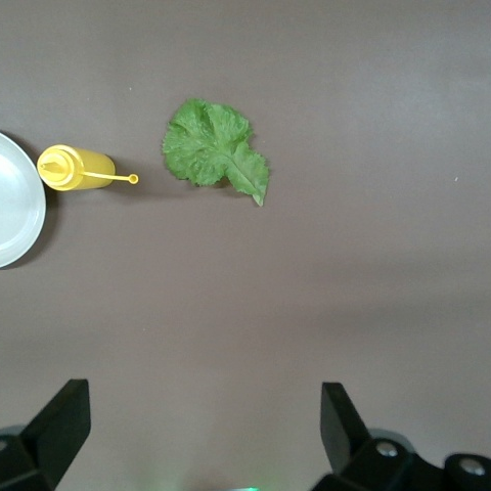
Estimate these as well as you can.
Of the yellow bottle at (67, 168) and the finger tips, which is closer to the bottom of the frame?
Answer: The finger tips
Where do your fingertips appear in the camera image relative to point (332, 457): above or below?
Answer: Above
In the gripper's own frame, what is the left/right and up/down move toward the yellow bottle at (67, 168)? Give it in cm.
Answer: Left 15.9 cm, then up 11.2 cm
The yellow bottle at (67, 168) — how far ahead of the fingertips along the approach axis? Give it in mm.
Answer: 256 mm
